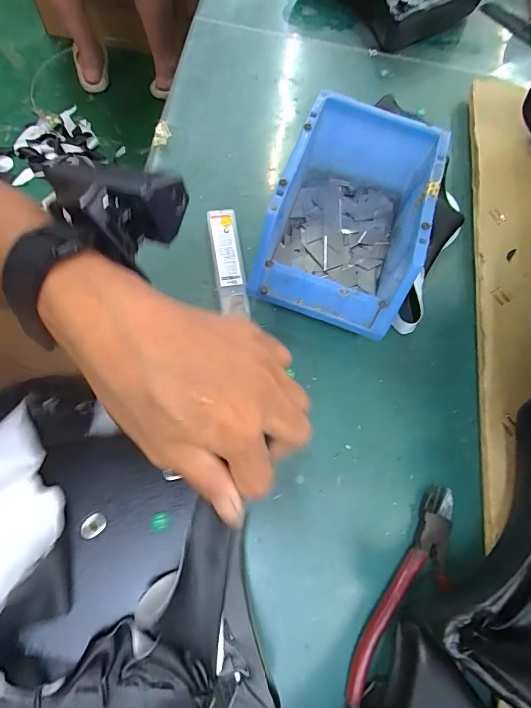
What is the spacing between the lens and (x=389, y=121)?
31.0 centimetres

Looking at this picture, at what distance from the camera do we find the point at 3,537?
0.662 ft

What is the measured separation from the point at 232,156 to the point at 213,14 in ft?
0.680

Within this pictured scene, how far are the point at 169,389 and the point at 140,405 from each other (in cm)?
1.3

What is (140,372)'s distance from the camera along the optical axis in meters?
0.147

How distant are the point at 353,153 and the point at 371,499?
1.006 feet

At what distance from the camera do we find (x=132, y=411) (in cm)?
15.2

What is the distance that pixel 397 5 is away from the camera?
0.404m

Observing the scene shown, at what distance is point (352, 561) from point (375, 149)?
0.344 metres

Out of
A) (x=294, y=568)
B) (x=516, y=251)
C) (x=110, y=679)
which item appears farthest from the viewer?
(x=516, y=251)

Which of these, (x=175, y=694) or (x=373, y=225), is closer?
(x=175, y=694)

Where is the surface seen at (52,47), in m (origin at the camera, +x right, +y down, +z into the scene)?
(-0.752, -1.081, 1.262)

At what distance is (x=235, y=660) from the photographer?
0.204 meters

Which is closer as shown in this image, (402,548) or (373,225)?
(402,548)

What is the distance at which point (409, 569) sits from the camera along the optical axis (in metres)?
0.260

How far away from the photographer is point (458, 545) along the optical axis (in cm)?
27.1

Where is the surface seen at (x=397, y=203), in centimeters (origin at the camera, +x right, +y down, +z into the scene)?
(13.0, -14.9, 36.6)

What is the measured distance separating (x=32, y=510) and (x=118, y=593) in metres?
0.067

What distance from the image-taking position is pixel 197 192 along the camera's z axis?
0.350m

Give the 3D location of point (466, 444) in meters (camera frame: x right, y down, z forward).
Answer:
(0.160, 0.072, 0.299)

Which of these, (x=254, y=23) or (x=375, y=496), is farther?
(x=254, y=23)

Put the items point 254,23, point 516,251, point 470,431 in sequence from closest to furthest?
1. point 470,431
2. point 516,251
3. point 254,23

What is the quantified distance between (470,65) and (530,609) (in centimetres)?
56.8
